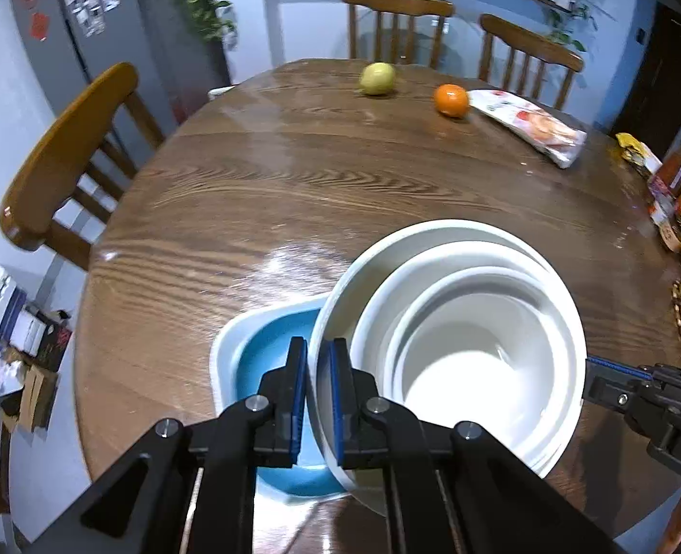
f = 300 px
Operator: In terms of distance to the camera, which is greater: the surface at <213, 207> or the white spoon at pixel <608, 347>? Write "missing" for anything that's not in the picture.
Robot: missing
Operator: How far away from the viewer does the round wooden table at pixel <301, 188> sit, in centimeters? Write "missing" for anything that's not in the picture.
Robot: roughly 32 centimetres
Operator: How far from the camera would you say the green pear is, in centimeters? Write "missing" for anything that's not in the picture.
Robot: roughly 40 centimetres
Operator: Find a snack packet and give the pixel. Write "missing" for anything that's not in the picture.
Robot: <531, 126>
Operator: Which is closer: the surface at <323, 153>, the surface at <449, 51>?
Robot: the surface at <323, 153>
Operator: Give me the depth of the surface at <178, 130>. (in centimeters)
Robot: roughly 40 centimetres
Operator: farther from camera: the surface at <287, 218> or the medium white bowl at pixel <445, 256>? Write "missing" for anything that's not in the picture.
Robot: the surface at <287, 218>
